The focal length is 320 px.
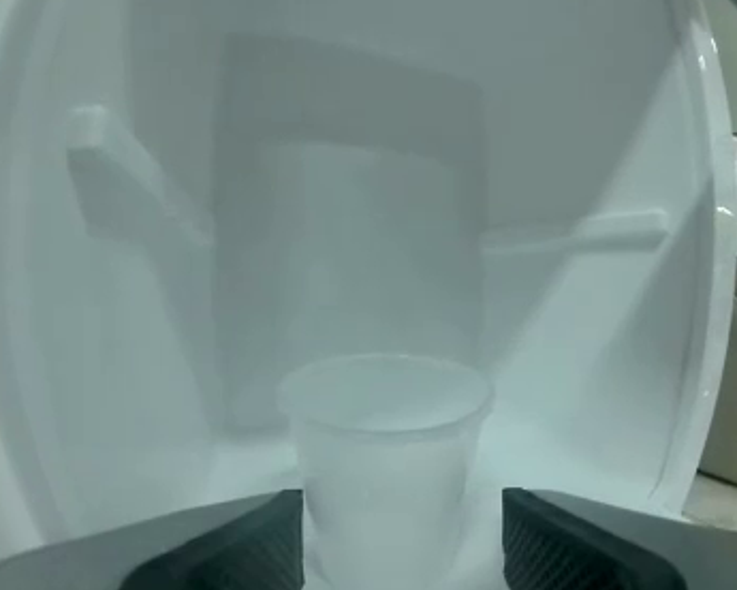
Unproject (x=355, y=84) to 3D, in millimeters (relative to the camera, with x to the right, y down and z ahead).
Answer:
(-12, -149, 212)

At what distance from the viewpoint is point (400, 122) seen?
0.23m

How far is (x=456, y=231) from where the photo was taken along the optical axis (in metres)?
0.25

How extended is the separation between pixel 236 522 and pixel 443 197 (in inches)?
9.36

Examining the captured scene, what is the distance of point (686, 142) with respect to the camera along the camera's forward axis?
124 mm

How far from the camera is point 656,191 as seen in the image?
144 millimetres

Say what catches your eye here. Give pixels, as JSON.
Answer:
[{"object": "translucent plastic cup", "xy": [387, 447]}]

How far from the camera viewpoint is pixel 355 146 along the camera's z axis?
217 millimetres

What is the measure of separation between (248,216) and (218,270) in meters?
0.04

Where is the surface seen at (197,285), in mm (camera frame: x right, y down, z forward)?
(-103, -7, 186)

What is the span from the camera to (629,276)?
161mm

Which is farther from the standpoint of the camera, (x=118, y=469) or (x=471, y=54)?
(x=471, y=54)

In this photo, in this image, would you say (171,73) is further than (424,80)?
No

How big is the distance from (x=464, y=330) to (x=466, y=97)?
0.20m

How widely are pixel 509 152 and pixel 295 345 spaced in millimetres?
218

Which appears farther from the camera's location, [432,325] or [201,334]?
[432,325]

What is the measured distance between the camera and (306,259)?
21.1 centimetres

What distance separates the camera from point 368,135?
219 millimetres
